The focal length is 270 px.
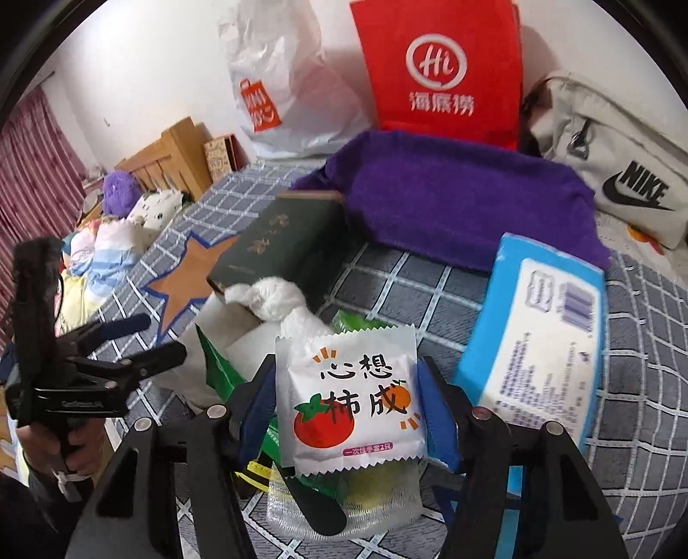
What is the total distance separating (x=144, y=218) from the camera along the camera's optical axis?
97.3 cm

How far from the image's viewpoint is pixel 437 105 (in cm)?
29.4

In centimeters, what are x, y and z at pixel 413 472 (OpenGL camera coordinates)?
(3.5, -10.0, -11.9)

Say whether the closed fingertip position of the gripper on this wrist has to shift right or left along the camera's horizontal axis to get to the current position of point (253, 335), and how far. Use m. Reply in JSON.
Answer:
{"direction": "left", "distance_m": 0.062}

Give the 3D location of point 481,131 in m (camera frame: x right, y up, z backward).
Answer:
(0.185, 0.227, -0.289)

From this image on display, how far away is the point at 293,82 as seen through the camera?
0.29m

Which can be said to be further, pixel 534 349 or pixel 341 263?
pixel 341 263

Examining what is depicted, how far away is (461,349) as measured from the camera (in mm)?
181

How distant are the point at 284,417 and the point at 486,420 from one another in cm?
7.3

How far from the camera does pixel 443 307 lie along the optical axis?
8.06 inches

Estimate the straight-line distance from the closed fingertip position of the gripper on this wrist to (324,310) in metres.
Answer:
0.10

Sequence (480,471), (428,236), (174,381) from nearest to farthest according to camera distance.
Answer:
(480,471)
(174,381)
(428,236)

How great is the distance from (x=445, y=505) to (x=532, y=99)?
50.6 centimetres

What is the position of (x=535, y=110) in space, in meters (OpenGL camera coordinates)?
(0.280, 0.274, -0.250)

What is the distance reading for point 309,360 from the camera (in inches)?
4.28

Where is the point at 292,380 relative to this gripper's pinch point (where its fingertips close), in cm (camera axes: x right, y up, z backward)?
(-2.4, 0.1, 2.7)

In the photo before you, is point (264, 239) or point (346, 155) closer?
point (264, 239)

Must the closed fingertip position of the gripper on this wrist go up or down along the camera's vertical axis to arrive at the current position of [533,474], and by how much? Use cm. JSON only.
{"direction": "down", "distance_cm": 1.7}

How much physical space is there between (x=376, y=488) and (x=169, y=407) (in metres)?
0.20

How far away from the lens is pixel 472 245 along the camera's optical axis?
7.74 inches

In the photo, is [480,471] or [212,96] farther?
[212,96]

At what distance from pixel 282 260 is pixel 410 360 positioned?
117 mm

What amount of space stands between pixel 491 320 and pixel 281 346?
0.11 meters

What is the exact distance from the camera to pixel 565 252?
7.61 inches

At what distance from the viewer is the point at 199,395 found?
167 mm

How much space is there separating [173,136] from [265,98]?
1.966 feet

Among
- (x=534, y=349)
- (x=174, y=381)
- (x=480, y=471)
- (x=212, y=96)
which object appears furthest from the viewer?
(x=212, y=96)
